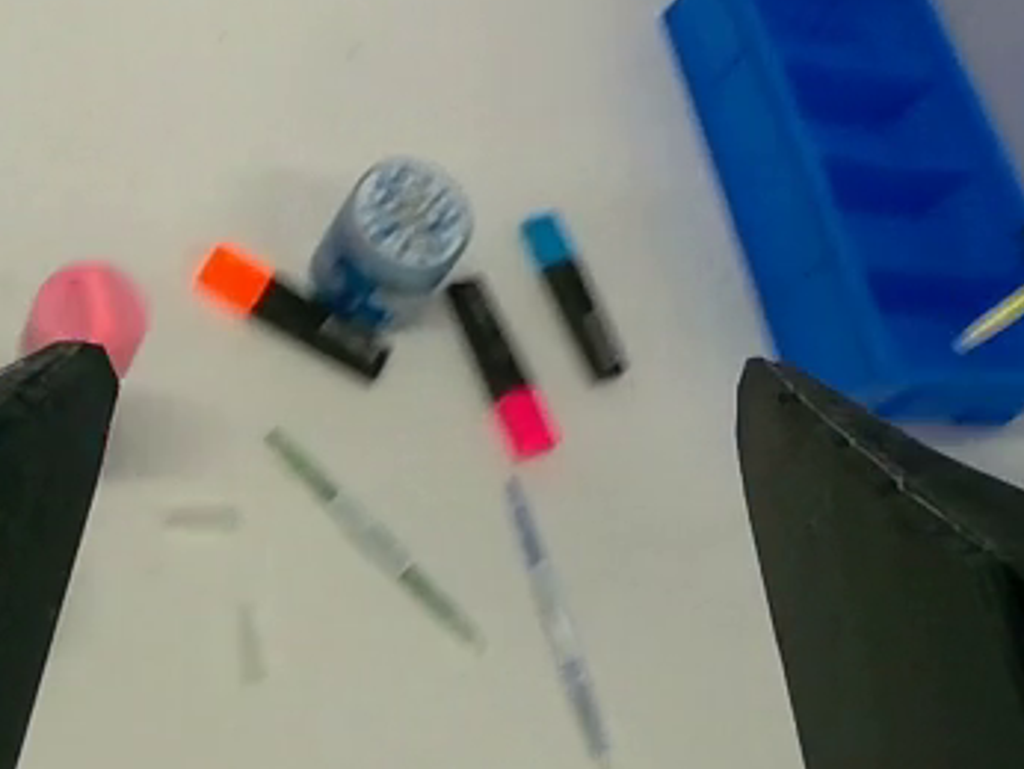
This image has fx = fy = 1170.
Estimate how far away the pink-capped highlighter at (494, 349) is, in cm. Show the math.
True size ≈ 10.4 cm
Endpoints: (466, 279), (537, 454)
Size in pixels = sqrt((537 - 466)^2 + (454 - 279)^2) = 189 px
Depth = focal length * true size / size in pixels = 1170 * 10.4 / 189 = 64.4 cm
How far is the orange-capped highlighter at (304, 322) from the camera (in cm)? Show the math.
True size ≈ 10.4 cm
Endpoints: (206, 261), (381, 370)
Size in pixels = sqrt((381 - 206)^2 + (370 - 261)^2) = 206 px
Depth = focal length * true size / size in pixels = 1170 * 10.4 / 206 = 59.1 cm
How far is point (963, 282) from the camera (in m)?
0.780
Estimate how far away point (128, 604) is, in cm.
49.6
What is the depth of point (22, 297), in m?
0.547
